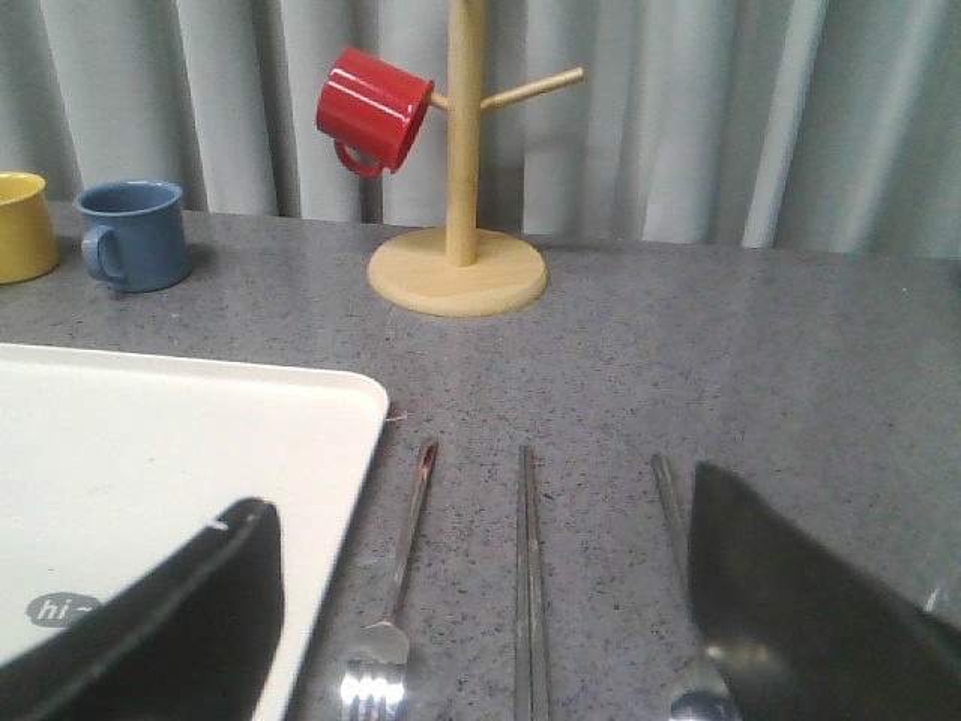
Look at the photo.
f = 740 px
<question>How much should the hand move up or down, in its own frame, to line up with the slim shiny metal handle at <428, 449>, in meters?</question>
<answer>Move the gripper 0.134 m down.</answer>
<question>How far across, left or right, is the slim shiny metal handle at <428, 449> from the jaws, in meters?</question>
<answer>0.032 m to the left or so.</answer>
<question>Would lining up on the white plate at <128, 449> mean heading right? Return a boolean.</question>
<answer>false</answer>
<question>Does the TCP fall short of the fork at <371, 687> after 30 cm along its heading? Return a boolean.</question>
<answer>false</answer>
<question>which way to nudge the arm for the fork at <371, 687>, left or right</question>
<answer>The answer is left.</answer>
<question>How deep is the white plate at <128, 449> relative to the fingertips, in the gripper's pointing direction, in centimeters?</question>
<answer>Looks like 26.6 cm.</answer>
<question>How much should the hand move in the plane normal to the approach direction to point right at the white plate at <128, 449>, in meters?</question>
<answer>Shift 0.198 m to the left and 0.129 m down.</answer>
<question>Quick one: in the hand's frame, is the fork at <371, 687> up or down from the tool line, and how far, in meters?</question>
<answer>The up/down offset of the fork at <371, 687> from the tool axis, in the tool frame, is 0.160 m down.</answer>
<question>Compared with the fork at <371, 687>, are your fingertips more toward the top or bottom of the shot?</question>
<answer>The fingertips are closer to the top edge than the fork at <371, 687>.</answer>
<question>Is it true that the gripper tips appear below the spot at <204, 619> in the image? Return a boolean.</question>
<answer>False.</answer>
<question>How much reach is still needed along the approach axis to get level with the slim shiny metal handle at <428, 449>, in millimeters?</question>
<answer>Looks like 275 mm.</answer>
